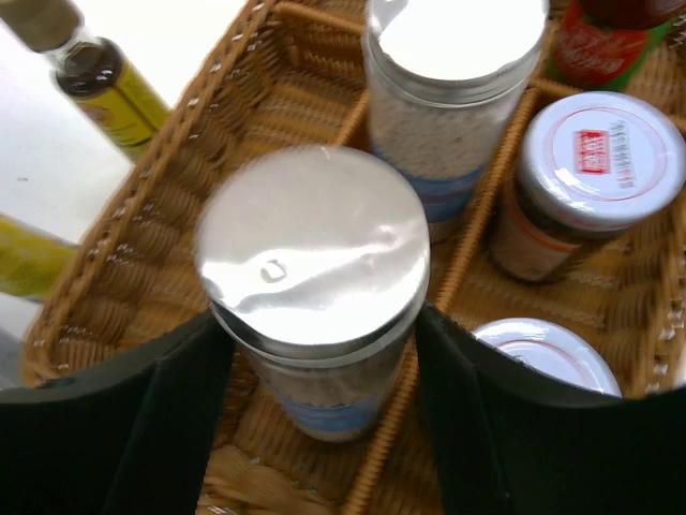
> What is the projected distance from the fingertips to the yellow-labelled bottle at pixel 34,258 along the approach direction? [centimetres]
6.0 cm.
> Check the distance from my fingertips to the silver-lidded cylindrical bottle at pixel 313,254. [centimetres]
5.6 cm.
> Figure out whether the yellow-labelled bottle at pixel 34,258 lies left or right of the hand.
Left.
